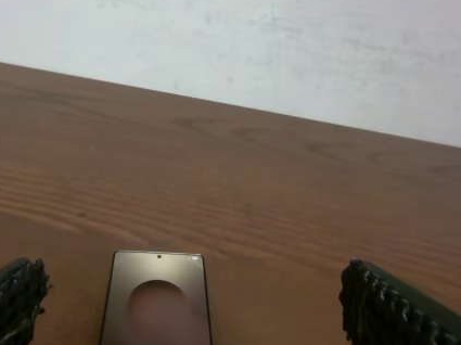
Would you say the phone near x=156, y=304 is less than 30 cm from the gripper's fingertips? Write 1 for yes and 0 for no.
1

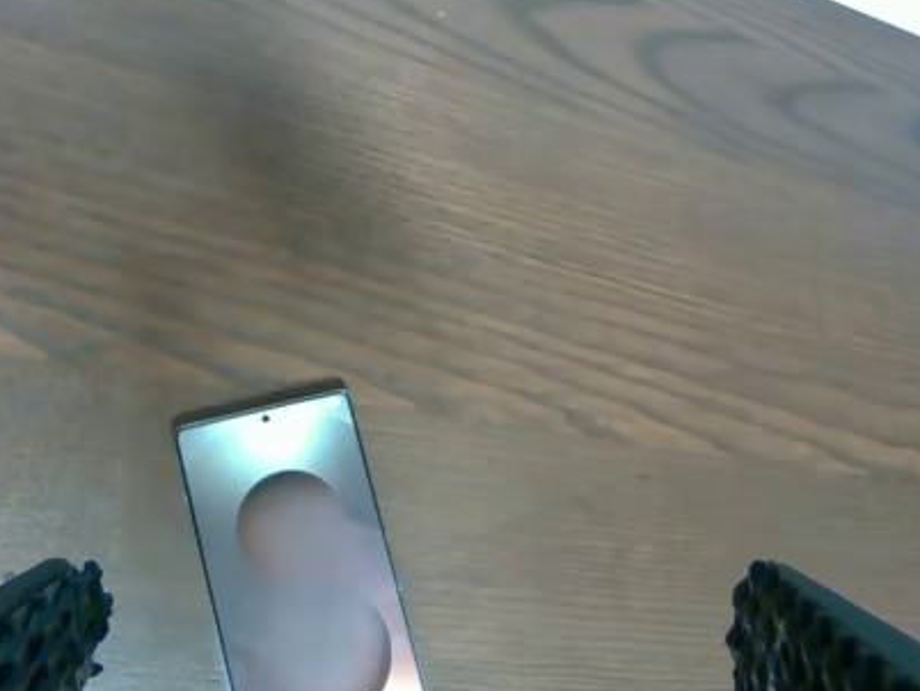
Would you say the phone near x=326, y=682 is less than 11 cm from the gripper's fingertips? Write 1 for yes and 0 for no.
0

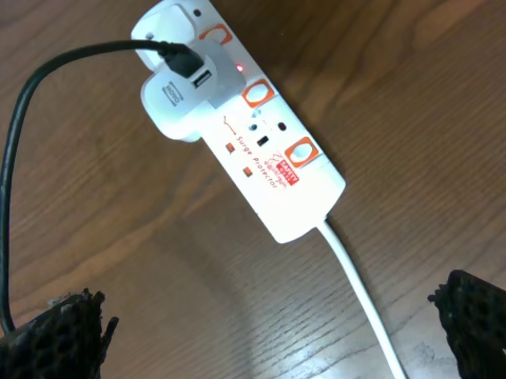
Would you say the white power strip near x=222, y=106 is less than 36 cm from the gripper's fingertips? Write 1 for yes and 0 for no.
1

